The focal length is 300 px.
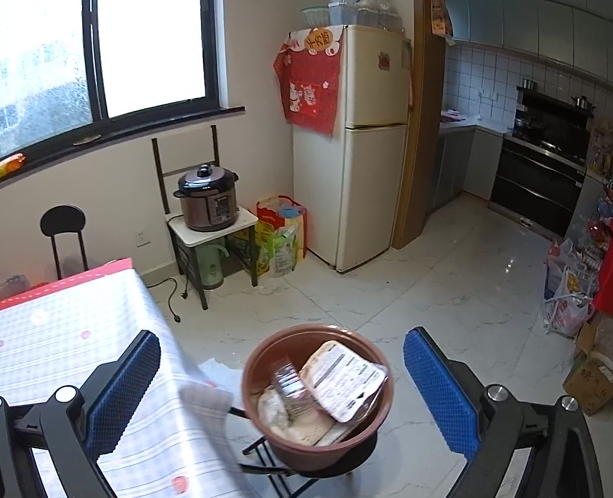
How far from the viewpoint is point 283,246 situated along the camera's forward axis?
168.1 cm

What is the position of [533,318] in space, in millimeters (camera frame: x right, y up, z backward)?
(1403, -427, -1427)

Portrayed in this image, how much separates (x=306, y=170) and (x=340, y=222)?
371mm

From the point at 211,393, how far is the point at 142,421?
0.118 meters

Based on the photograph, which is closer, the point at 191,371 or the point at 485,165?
the point at 191,371

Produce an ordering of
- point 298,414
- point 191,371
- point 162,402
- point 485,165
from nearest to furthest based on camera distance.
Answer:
point 162,402
point 191,371
point 298,414
point 485,165

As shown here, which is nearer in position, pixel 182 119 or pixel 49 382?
pixel 49 382

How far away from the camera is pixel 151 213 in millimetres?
1457

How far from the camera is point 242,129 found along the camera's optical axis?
5.205 feet

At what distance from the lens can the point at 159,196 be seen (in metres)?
1.444

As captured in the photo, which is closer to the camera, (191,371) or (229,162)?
(191,371)

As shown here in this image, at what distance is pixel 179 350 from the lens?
45.6 centimetres

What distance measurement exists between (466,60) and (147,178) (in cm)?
339.5

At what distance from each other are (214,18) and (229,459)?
184.0 centimetres

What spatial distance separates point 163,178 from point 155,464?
141.5 cm

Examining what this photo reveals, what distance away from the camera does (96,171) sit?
114.8 cm

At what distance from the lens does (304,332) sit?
55.7 centimetres

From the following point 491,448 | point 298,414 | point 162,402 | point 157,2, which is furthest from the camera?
point 157,2

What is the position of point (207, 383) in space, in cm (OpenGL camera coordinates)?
(-15.1, -21.2, -42.2)

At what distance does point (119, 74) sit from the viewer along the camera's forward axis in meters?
1.105

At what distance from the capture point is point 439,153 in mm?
2128

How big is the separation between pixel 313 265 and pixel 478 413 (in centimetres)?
178.8

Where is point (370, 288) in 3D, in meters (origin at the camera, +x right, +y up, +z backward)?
(0.366, -0.226, -1.682)
